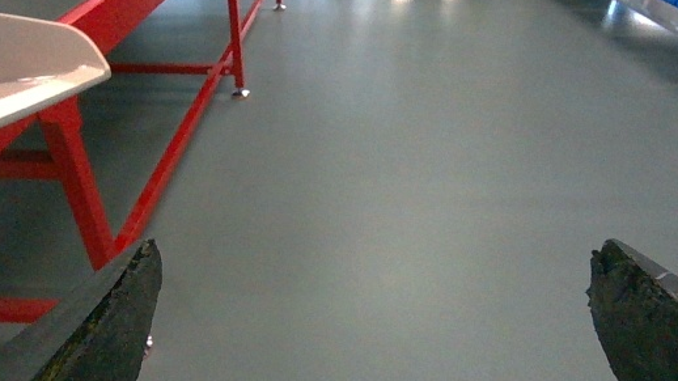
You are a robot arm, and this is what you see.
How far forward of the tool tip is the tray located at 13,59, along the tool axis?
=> 225mm
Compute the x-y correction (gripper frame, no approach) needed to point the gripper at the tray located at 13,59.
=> left: 207mm and down: 50mm
